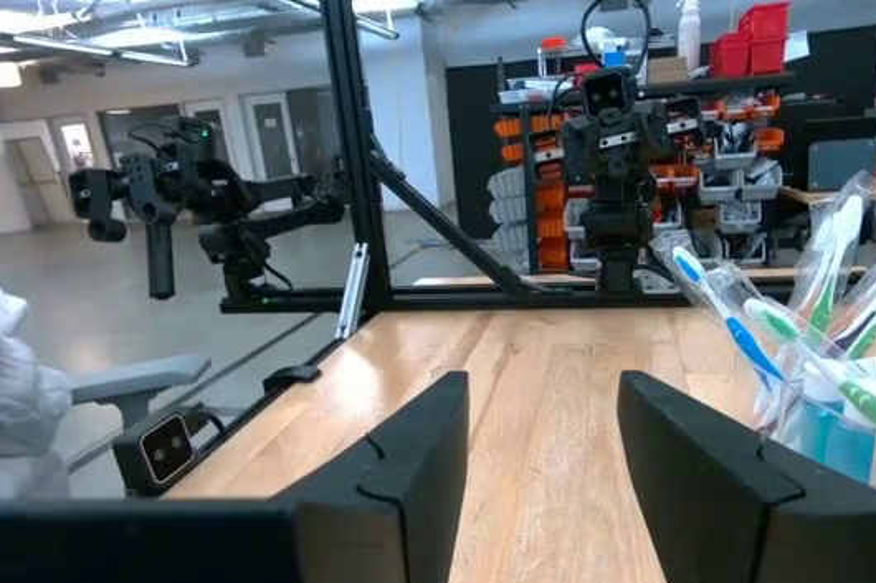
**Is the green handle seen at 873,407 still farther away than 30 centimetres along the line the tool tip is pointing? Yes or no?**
no

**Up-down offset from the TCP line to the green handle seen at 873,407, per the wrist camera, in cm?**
Around 9.9 centimetres down, I think.

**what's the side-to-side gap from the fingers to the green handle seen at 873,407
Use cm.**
19.5 centimetres to the right, more or less.

